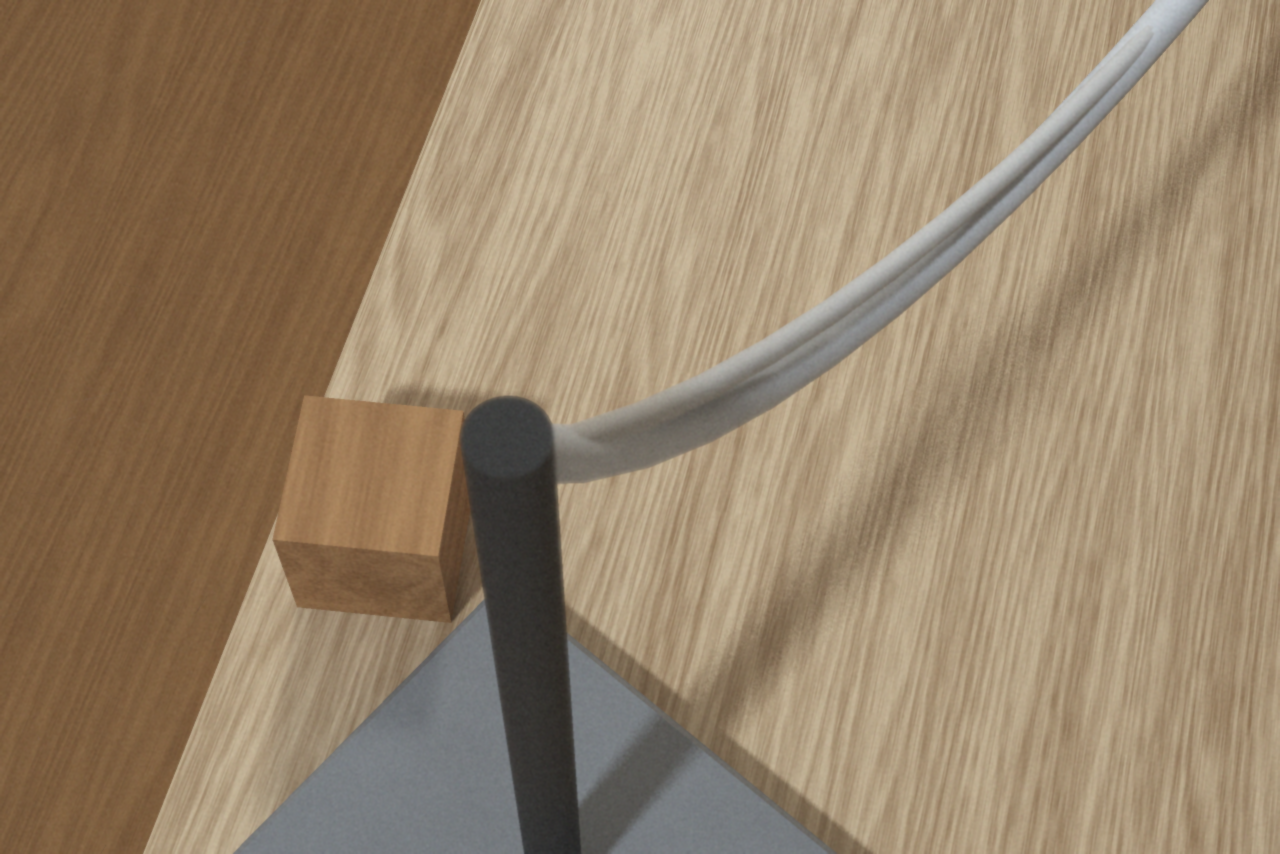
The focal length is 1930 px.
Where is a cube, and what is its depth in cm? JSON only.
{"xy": [374, 509], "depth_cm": 47.8}
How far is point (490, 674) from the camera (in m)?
0.48
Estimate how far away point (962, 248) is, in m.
0.39
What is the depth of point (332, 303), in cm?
151.2
